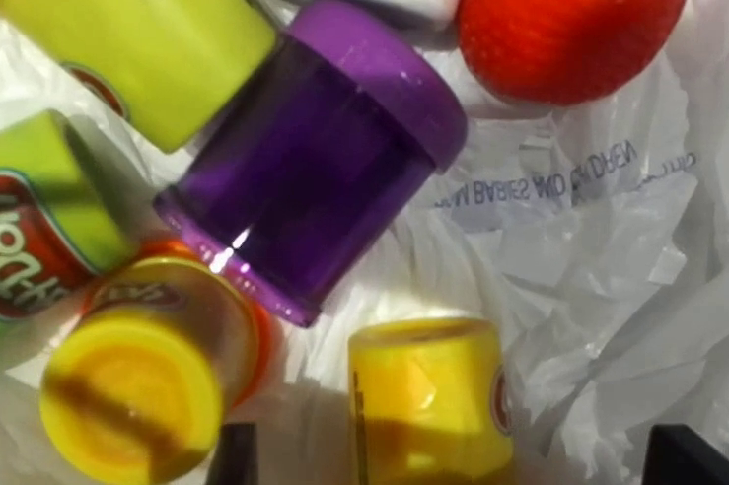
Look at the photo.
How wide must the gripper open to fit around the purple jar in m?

around 0.052 m

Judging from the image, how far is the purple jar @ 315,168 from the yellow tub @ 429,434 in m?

around 0.069 m

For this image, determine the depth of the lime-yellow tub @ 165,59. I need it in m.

around 0.136 m

